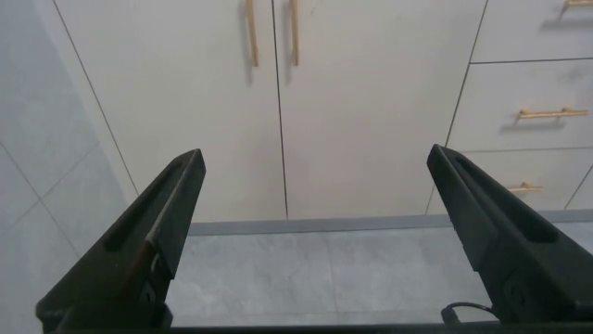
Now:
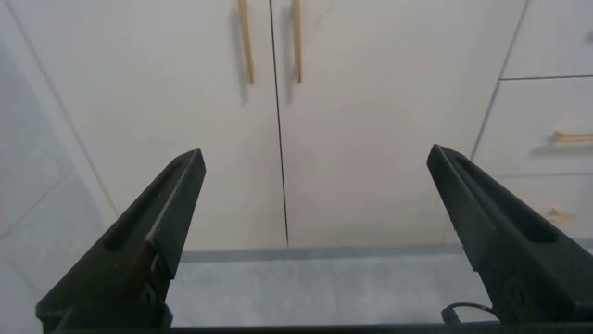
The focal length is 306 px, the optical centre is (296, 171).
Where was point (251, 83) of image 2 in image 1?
[256, 65]
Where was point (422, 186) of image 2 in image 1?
[405, 161]
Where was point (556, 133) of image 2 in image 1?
[521, 111]
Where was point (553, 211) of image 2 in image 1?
[523, 184]
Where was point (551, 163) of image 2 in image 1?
[519, 140]
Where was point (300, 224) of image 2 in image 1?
[298, 196]
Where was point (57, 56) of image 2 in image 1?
[91, 42]
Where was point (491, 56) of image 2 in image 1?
[460, 42]
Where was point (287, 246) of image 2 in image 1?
[287, 218]
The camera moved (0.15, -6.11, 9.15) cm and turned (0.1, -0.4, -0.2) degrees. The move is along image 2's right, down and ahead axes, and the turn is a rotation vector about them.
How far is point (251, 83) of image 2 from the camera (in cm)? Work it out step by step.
In image 1: (256, 65)
Lens distortion: small
With the camera's turn undone = (256, 65) rotated by (-0.1, 0.4, 0.2) degrees = (259, 66)
Disparity in y = 66 - 83 = -17 px
Pixels from centre = 66 - 171 = -105 px
Depth = (focal length * move down - pixels from centre * move ahead) / disparity = (306 * (-6.11) - (-105) * 9.15) / (-17) = (-1869.66 - (-960.75)) / (-17) = -908.91 / (-17) = 53.5 cm
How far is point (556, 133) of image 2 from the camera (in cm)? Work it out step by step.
In image 1: (521, 111)
Lens distortion: small
With the camera's turn undone = (521, 111) rotated by (-0.1, 0.4, 0.2) degrees = (524, 112)
Disparity in x = 524 - 556 = -32 px
Pixels from centre = 524 - 296 = 228 px
Depth = (focal length * move right - pixels from centre * move ahead) / disparity = (306 * 0.15 - 228 * 9.15) / (-32) = (45.9 - 2086.2) / (-32) = -2040.3 / (-32) = 63.8 cm
